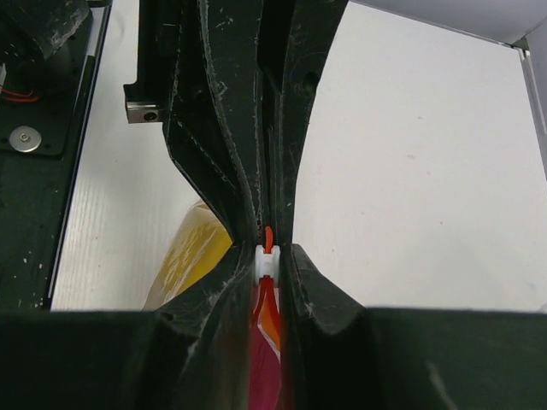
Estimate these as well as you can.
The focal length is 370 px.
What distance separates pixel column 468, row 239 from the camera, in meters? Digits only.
0.524
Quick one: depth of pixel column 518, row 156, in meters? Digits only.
0.603
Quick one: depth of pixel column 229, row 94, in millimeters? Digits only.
128
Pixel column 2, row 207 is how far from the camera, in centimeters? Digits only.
36.4
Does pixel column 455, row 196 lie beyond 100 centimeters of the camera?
no
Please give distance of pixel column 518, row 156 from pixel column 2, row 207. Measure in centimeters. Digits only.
72.1
